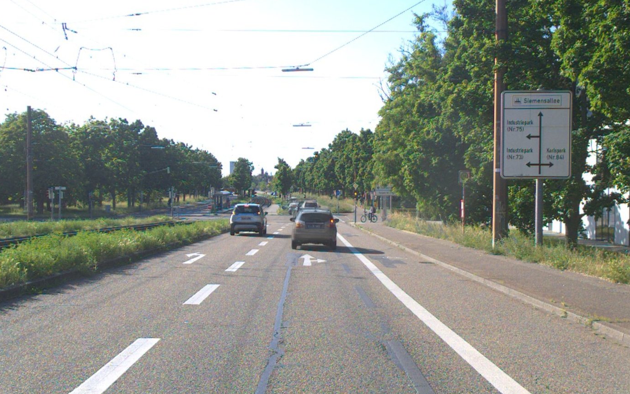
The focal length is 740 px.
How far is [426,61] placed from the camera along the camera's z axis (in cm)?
4356

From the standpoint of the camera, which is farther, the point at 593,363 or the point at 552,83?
the point at 552,83

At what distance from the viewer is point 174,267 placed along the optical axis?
17889mm

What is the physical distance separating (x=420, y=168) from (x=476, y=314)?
1153 inches

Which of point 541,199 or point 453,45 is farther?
point 453,45

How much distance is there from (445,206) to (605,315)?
1206 inches

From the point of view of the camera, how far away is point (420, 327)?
30.5 ft

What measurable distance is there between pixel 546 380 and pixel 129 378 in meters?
3.65

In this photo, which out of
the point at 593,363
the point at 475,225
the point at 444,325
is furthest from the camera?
the point at 475,225

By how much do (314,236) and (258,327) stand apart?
1715cm

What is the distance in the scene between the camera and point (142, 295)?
1220 centimetres

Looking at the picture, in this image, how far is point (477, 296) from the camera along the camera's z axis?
12929mm

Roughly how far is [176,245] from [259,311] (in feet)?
54.1

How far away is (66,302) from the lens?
448 inches

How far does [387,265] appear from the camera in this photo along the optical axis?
766 inches

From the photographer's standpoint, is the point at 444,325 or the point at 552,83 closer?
the point at 444,325

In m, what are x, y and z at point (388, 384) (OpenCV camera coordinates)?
(0.62, 1.52, 6.25)

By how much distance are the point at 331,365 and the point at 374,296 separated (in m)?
5.68

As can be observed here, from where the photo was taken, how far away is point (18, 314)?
1010 centimetres

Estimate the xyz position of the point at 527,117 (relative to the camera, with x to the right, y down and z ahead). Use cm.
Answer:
(650, -232, 2238)

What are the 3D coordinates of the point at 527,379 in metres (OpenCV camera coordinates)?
(1.89, 1.55, 6.49)

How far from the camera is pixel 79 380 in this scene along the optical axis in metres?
6.39

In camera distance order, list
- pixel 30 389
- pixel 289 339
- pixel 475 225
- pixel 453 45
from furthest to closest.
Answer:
pixel 453 45, pixel 475 225, pixel 289 339, pixel 30 389
